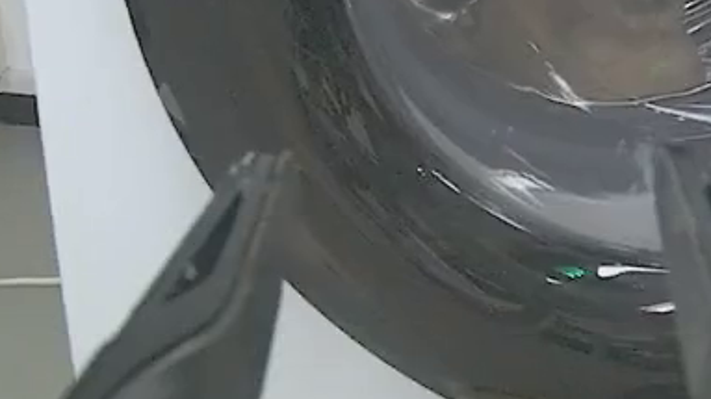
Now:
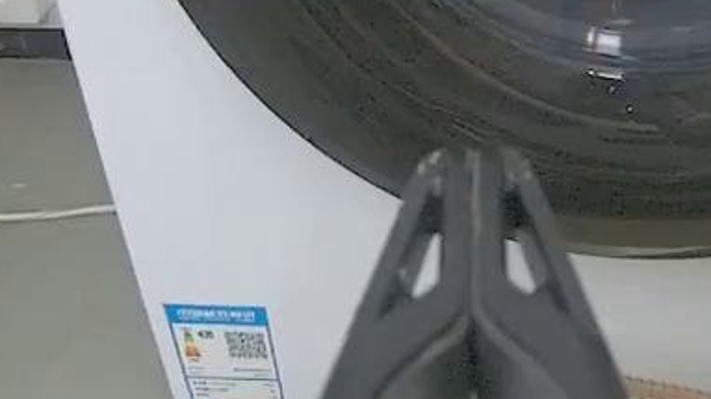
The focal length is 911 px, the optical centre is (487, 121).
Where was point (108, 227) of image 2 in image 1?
[48, 300]
